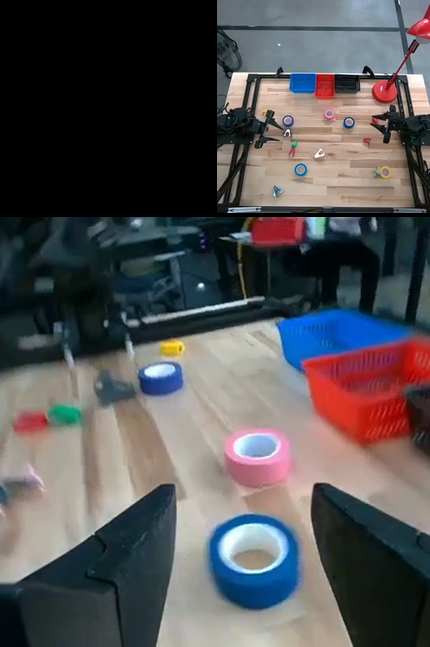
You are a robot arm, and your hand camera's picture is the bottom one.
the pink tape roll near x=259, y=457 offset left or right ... Right by 0.034 m
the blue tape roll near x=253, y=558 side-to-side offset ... Right by 0.019 m
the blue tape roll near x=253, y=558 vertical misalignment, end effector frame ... Down by 0.130 m
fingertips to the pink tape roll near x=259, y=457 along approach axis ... 0.241 m
